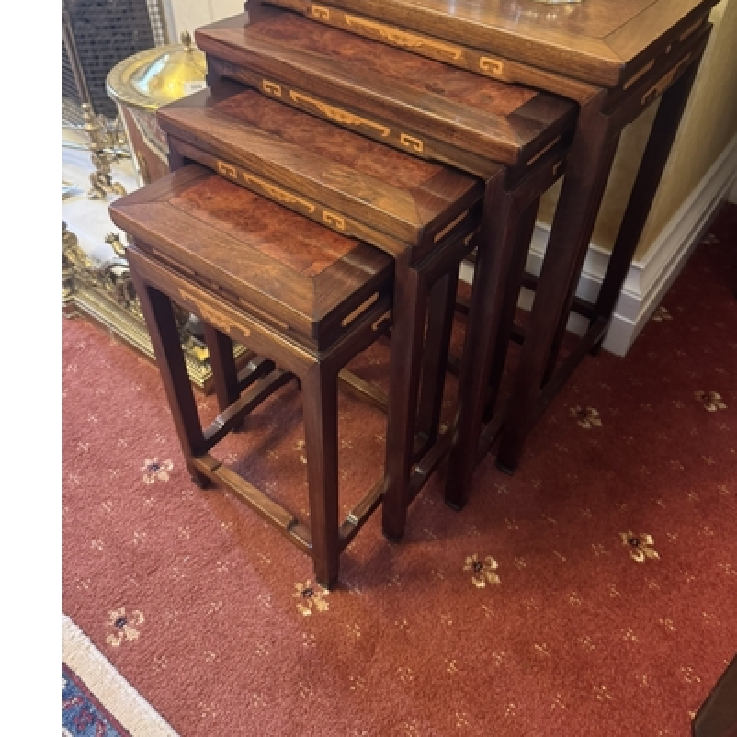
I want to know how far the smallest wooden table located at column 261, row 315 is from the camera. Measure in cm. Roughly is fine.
It's about 101 cm away.
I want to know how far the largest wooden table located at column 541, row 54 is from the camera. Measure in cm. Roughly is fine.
It's about 107 cm away.
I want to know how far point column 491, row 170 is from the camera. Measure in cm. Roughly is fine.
It's about 103 cm away.
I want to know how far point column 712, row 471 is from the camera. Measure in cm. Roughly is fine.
It's about 147 cm away.
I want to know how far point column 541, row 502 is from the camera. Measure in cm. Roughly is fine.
It's about 140 cm away.
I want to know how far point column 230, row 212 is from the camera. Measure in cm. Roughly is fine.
It's about 107 cm away.
